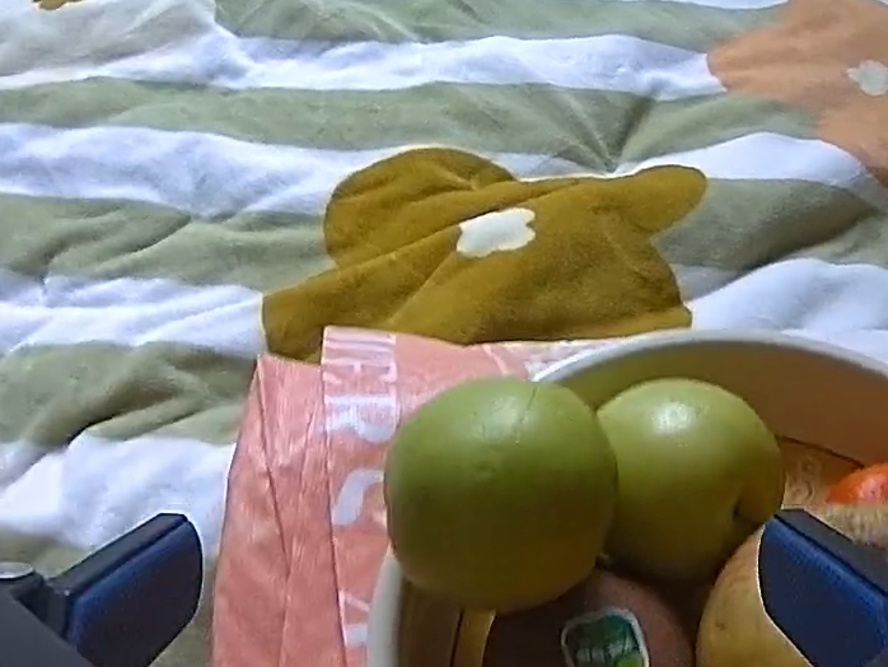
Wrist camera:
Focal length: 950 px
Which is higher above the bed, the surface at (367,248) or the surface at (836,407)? The surface at (836,407)
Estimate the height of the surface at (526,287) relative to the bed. Roughly 2.9 cm
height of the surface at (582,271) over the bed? Roughly 2.6 cm
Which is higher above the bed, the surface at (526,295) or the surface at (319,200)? The surface at (526,295)
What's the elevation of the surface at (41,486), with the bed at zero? Roughly 2.7 cm
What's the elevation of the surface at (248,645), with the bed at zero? Roughly 23.1 cm
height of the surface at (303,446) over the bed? Roughly 22.3 cm
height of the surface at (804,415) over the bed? Roughly 23.7 cm
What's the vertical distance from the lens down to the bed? Roughly 46.3 cm
